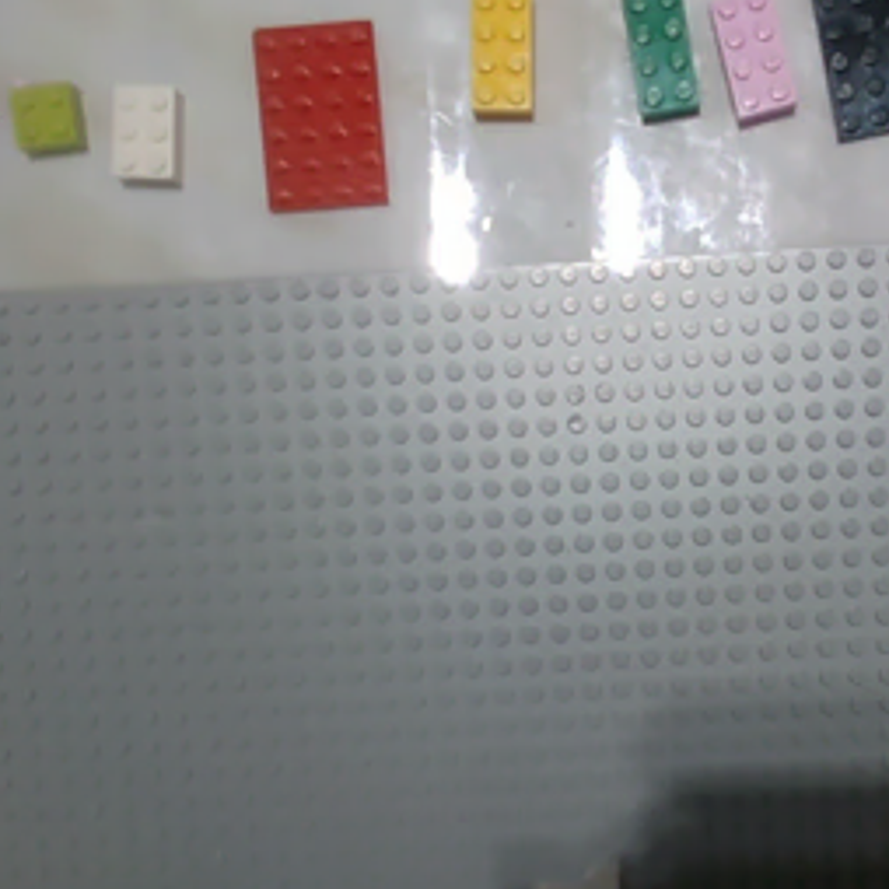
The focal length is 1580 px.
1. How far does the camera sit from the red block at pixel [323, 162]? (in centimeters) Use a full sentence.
From the lens, the red block at pixel [323, 162] is about 42.2 cm away.
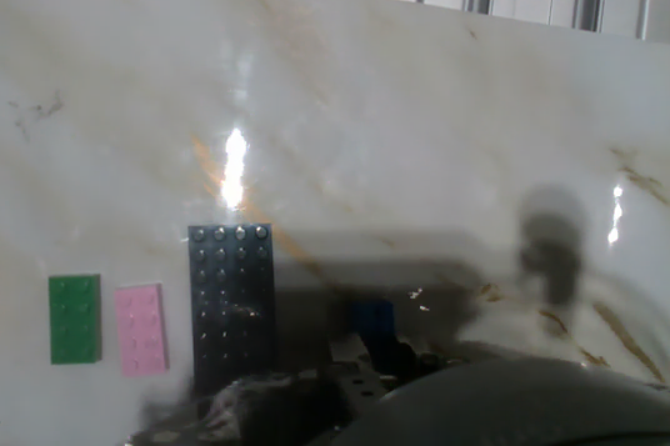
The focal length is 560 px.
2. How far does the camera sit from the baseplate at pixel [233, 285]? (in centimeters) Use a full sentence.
From the lens, the baseplate at pixel [233, 285] is about 21.7 cm away.
